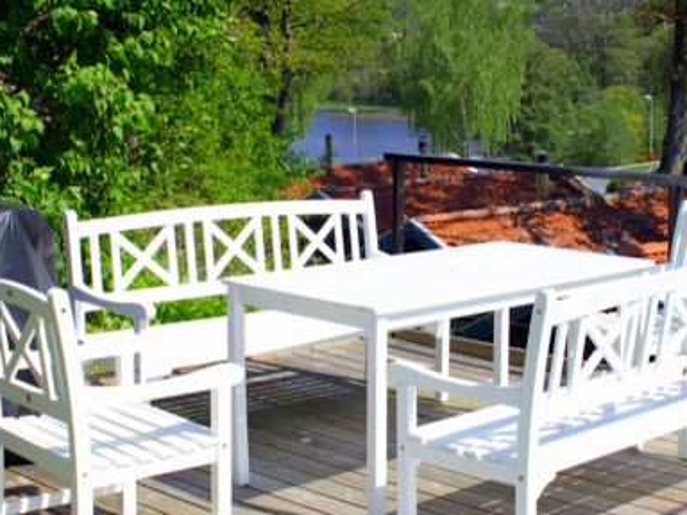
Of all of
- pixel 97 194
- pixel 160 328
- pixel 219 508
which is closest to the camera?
pixel 219 508

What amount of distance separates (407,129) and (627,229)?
44.2 metres

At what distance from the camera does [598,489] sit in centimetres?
428

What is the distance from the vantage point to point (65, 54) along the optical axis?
243 inches

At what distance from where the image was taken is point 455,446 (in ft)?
11.4

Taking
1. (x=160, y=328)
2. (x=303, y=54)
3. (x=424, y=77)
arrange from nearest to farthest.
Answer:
(x=160, y=328) → (x=303, y=54) → (x=424, y=77)

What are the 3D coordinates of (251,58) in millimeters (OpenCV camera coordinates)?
(-1433, -3116, 19495)

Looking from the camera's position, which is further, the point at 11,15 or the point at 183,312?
the point at 183,312

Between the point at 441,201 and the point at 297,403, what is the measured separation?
21018 mm

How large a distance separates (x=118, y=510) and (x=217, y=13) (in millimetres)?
3462

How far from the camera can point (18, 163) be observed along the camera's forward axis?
6.02 metres

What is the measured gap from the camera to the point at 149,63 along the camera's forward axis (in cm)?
628

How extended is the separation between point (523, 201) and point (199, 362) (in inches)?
804

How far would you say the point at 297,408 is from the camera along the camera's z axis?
538 cm

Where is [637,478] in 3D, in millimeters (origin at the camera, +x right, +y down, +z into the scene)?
(1056, 794, 4385)

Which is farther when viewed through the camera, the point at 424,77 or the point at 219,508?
the point at 424,77

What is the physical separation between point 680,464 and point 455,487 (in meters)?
0.88

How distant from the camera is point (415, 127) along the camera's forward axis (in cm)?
5798

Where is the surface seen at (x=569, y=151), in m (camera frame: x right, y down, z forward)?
(12.37, -5.83, 67.12)

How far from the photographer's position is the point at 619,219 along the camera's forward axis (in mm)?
21929

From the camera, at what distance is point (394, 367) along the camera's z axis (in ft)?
11.9

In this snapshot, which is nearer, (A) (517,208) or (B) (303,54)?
(A) (517,208)

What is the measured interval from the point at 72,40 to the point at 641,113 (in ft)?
218
